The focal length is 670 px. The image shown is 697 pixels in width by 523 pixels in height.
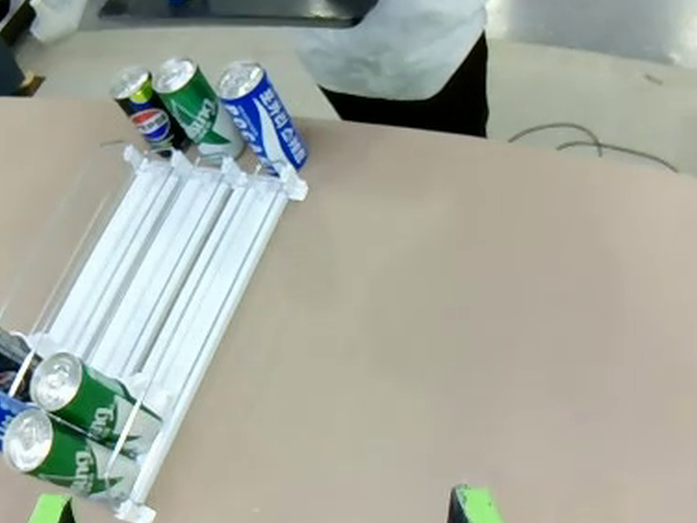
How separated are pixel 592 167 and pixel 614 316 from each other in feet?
0.507

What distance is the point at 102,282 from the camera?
71.7 cm

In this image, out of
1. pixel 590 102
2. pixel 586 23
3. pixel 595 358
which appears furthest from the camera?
pixel 586 23

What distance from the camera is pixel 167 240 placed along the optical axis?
72.1cm

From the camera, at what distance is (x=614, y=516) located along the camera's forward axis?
1.529ft

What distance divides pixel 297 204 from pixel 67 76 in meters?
2.276

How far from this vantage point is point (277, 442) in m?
0.575

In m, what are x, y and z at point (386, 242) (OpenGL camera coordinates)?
(0.037, 0.019, -0.646)

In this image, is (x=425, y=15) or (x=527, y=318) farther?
(x=425, y=15)

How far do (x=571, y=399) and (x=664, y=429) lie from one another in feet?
0.268

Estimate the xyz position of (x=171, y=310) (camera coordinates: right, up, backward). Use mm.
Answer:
(-181, -50, -675)

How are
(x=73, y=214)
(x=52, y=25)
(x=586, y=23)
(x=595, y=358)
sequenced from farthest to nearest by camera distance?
(x=52, y=25)
(x=586, y=23)
(x=73, y=214)
(x=595, y=358)

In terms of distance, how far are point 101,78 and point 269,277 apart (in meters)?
2.143

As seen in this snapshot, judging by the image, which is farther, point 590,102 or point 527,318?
point 590,102

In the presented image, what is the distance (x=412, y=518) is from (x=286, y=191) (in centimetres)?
35.3

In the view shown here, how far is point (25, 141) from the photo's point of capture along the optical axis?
3.011 feet

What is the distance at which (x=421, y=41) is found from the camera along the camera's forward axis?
2.841 ft

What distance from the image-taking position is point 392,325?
0.600 metres

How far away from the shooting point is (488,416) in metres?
0.536

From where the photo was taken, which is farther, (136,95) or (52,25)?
(52,25)

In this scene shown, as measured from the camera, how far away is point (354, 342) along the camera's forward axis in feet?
1.980

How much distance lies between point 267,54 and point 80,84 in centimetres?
84.0

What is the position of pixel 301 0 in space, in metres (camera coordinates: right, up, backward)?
(-0.043, 0.263, -0.646)
